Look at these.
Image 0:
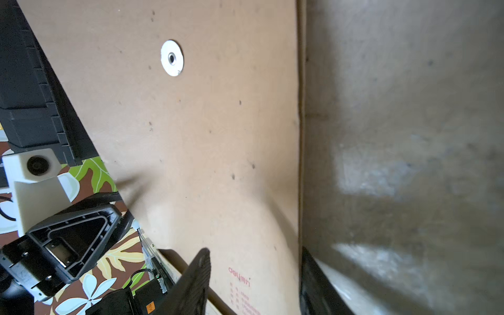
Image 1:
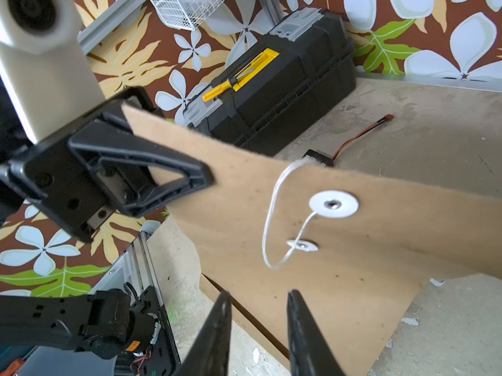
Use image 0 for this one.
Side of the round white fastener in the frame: left.
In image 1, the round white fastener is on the right.
